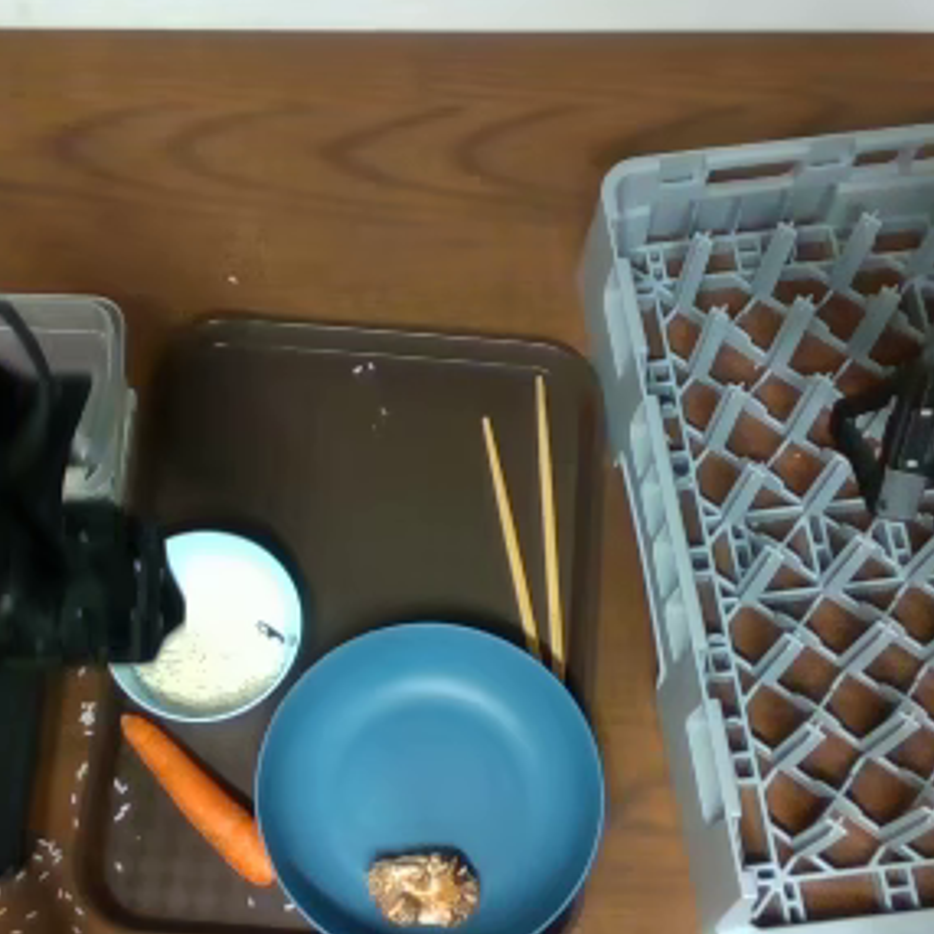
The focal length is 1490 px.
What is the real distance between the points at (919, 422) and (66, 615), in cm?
35.2
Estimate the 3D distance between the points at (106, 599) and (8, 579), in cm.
4.2
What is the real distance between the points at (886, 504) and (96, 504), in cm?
32.4
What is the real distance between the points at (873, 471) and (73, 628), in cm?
33.6
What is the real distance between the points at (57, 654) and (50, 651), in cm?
0.3
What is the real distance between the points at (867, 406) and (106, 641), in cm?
34.3
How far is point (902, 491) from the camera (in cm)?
61.3
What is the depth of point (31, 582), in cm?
59.2
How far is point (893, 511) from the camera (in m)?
0.614
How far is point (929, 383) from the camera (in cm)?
59.5
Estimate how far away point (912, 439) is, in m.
0.600
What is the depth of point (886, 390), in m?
0.633
